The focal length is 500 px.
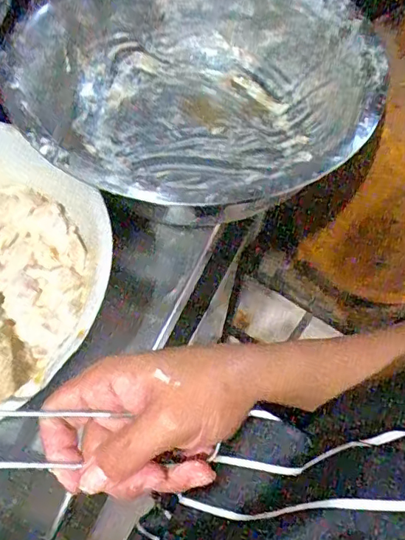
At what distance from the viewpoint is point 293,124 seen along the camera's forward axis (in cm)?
57.9

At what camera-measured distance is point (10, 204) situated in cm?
43.1

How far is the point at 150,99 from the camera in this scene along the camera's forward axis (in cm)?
59.4

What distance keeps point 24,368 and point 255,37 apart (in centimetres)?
46.2

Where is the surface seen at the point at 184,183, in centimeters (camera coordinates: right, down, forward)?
(-1.9, -9.0, 52.6)

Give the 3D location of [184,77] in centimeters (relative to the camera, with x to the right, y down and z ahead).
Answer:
(-2.2, -23.4, 61.0)

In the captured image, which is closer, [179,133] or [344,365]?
[344,365]

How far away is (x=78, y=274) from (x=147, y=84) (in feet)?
0.979

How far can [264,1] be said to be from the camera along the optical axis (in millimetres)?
581

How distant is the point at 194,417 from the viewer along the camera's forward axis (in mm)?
250

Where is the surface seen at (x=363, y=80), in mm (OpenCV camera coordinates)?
(153, -181, 481)

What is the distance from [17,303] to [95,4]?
356 mm

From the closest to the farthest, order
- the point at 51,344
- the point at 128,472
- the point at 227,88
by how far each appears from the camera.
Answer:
the point at 128,472
the point at 51,344
the point at 227,88

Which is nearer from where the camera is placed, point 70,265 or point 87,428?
point 87,428

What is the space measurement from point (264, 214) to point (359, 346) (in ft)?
0.498

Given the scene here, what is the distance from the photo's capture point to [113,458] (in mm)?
247

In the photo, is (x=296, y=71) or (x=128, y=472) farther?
(x=296, y=71)

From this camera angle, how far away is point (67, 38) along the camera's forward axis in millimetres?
537

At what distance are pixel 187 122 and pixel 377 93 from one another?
21.9 cm

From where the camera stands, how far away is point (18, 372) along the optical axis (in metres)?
0.386

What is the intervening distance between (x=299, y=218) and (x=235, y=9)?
0.323 metres

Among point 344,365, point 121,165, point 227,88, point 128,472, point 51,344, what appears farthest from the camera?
point 227,88

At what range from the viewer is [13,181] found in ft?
1.459
